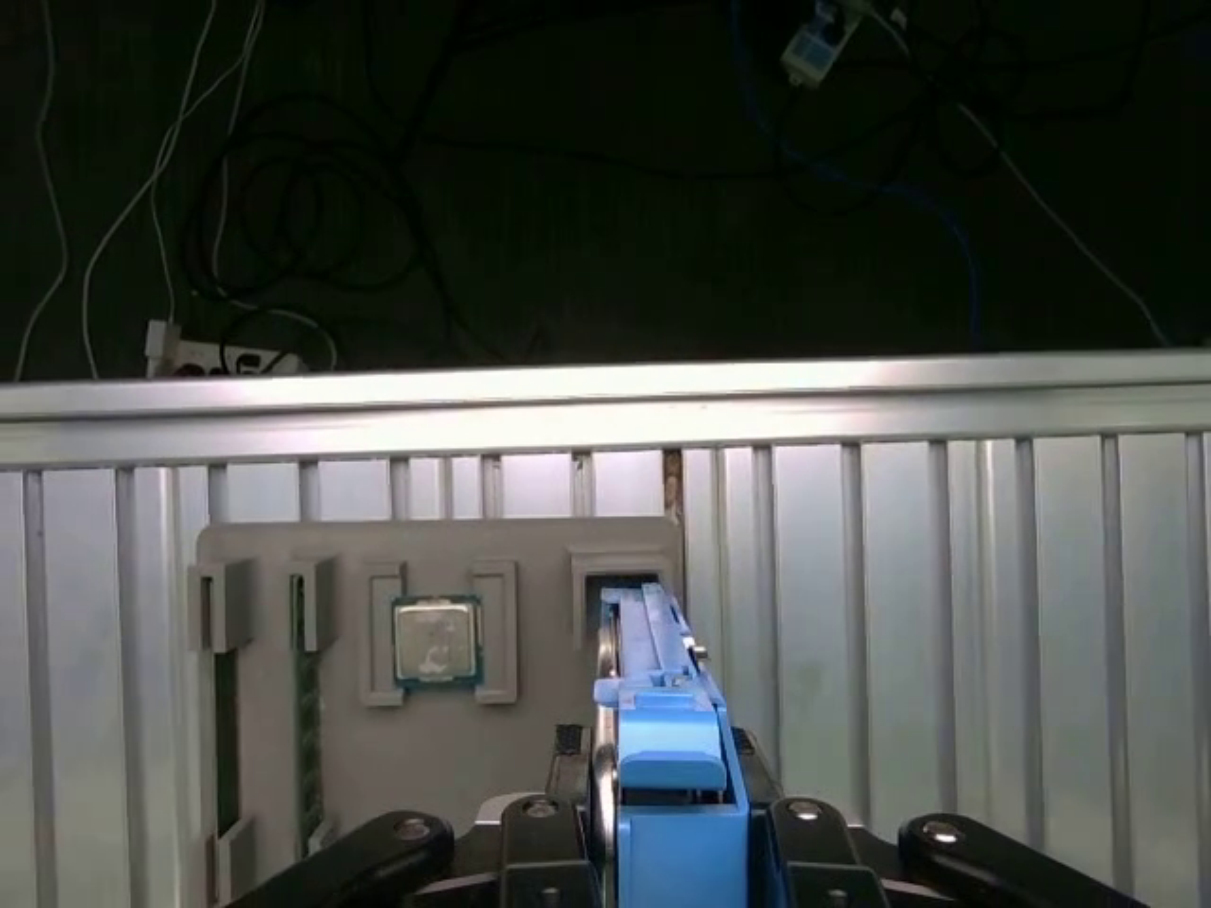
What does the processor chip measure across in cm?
3.6 centimetres
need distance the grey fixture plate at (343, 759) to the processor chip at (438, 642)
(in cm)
6.9 centimetres
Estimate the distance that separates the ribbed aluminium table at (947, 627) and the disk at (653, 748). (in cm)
25.9 centimetres
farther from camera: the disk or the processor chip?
the processor chip
